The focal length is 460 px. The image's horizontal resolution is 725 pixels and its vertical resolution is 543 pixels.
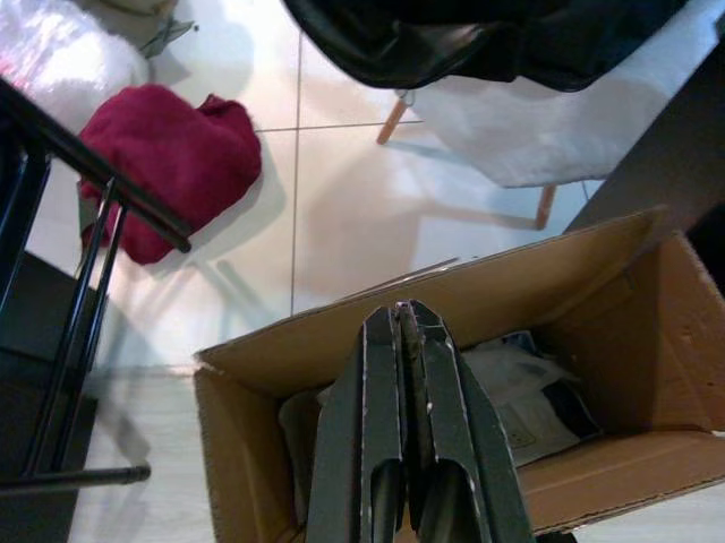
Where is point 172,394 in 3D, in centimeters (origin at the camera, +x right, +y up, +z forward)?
(-31.7, -20.7, 75.5)

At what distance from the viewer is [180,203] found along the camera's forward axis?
837 mm

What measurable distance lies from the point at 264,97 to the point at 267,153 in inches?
5.64

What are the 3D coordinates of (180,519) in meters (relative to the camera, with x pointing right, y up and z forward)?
(-0.274, -0.374, 0.680)

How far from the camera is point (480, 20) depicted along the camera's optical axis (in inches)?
16.15

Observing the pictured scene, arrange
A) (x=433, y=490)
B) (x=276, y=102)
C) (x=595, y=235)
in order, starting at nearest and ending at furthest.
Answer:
(x=433, y=490)
(x=595, y=235)
(x=276, y=102)

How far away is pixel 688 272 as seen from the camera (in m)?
0.37

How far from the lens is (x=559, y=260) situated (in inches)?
15.76

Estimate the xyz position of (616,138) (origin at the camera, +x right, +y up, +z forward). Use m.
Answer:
(0.292, 0.151, 0.532)

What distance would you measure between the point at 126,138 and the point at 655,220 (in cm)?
75.7

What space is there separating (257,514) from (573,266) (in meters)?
0.37

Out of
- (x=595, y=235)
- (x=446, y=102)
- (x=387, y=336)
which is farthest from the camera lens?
(x=446, y=102)

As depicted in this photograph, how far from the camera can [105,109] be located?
0.75 meters

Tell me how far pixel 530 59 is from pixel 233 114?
0.66m

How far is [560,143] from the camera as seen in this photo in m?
0.56

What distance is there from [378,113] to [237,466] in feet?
2.46

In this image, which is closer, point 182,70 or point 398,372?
point 398,372

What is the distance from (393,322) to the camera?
0.09 m

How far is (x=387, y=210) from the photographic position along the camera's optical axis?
34.29 inches

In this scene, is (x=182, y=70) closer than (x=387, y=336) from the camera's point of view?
No

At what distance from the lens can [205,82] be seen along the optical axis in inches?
39.51

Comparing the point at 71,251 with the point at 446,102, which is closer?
the point at 446,102

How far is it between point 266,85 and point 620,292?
0.83 metres
